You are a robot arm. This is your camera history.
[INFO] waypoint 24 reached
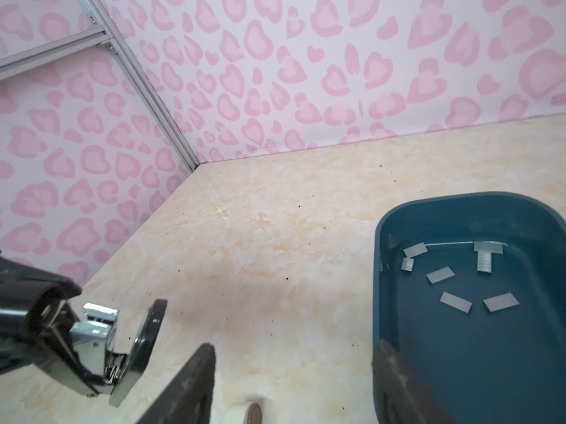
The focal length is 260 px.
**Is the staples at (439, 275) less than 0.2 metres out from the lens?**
no

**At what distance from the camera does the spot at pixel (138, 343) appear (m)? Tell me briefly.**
About 0.139 metres.

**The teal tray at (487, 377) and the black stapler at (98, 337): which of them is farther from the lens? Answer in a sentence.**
The teal tray is the farther one.

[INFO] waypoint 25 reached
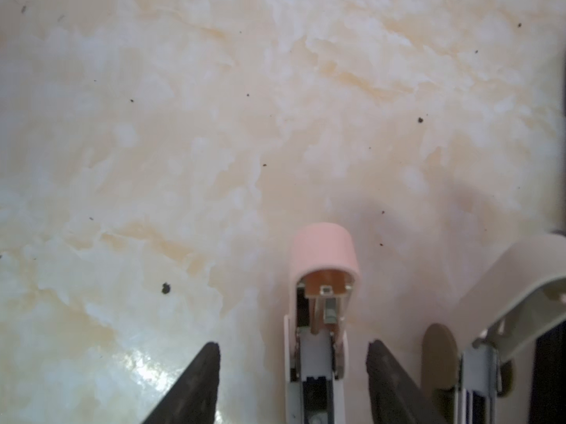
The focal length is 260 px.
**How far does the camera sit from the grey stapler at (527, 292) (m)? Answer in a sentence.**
That's 0.082 metres.

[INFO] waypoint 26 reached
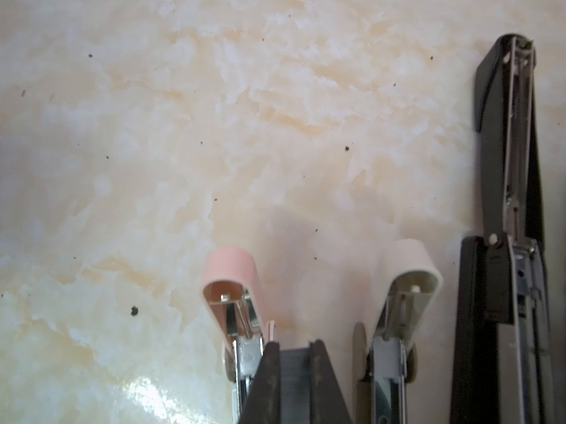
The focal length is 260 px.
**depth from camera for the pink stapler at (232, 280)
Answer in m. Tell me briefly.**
0.102 metres.

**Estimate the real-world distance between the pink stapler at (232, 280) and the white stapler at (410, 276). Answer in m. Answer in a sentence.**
It comes to 0.070 metres.

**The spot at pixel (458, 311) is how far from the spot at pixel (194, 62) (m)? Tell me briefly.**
Roughly 0.258 metres in a straight line.

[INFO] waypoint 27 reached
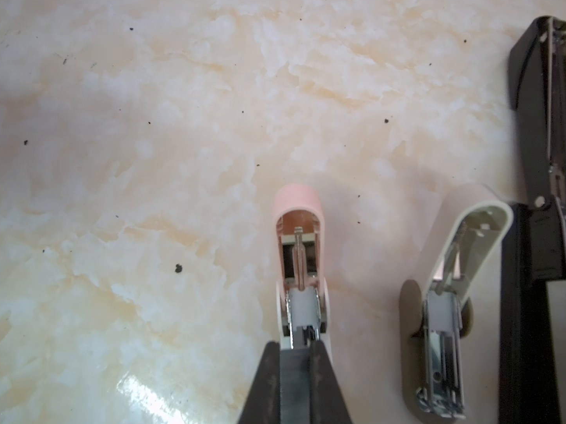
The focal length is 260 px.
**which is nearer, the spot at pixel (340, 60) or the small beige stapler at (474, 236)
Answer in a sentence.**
The small beige stapler at (474, 236) is nearer the lens.

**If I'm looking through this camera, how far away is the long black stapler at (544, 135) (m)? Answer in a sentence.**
The depth is 0.155 metres.

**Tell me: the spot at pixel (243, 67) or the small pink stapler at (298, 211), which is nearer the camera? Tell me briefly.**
Looks like the small pink stapler at (298, 211).

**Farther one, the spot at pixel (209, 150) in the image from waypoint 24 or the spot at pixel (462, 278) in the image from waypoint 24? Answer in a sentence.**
The spot at pixel (209, 150) in the image from waypoint 24 is deeper.

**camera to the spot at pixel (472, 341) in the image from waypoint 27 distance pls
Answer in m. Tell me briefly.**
Estimated at 0.145 metres.

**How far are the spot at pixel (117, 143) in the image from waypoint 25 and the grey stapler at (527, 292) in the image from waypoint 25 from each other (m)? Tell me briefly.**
About 0.203 metres, straight-line.

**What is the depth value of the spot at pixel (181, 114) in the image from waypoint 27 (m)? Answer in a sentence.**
That's 0.204 metres.

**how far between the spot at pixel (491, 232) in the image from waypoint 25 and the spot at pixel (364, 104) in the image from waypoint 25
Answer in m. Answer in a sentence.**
I get 0.102 metres.

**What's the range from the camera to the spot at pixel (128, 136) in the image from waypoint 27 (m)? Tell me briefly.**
Close to 0.200 metres.

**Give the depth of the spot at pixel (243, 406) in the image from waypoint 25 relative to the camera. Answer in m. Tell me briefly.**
Approximately 0.130 metres.

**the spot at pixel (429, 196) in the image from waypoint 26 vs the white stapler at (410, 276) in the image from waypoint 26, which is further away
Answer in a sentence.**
The spot at pixel (429, 196) in the image from waypoint 26 lies farther out.

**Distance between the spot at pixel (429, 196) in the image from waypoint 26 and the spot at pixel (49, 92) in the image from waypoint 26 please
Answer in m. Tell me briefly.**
Around 0.310 metres, point to point.

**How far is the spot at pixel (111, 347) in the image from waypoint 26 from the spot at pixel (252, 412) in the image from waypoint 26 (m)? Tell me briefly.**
Roughly 0.143 metres.

